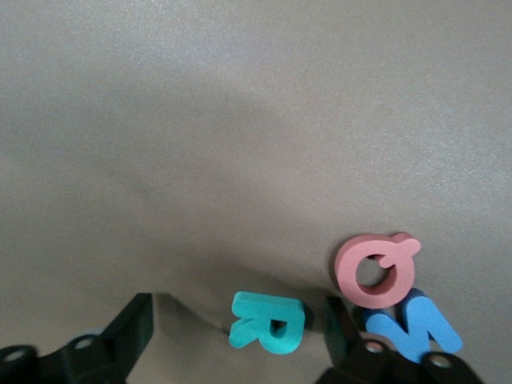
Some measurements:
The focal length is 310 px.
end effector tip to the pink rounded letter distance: 0.085 m
